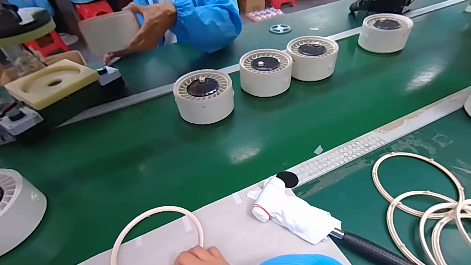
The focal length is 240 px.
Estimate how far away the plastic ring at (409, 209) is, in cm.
41.6
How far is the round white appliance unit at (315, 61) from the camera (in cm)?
69.6
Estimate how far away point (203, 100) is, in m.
0.566
